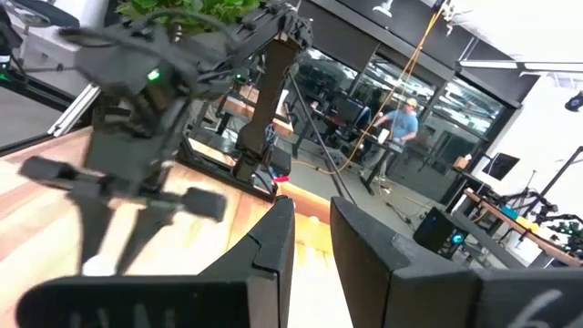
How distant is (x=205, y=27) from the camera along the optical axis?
1.453 feet

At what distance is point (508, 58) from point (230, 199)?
514.1 cm

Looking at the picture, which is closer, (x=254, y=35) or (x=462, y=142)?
(x=254, y=35)

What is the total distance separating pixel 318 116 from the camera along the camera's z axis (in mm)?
4405

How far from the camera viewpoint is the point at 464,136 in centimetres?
491.7

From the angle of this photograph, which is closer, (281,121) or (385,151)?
(281,121)

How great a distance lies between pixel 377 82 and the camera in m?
4.512

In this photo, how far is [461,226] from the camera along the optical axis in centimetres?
316.9

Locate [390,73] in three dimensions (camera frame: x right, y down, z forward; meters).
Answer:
(1.508, -1.328, 4.490)

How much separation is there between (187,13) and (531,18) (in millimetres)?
4433

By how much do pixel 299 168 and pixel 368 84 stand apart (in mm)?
1779

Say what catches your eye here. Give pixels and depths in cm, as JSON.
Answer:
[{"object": "person", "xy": [402, 123], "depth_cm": 458.6}]

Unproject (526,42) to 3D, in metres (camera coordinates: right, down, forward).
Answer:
(3.012, -1.512, 3.758)

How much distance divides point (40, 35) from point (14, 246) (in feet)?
12.317

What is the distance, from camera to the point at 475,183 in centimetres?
366.7

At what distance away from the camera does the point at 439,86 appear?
463.6 cm

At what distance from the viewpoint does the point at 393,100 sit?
4.629 metres

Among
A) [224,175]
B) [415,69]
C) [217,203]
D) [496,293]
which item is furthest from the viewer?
[415,69]
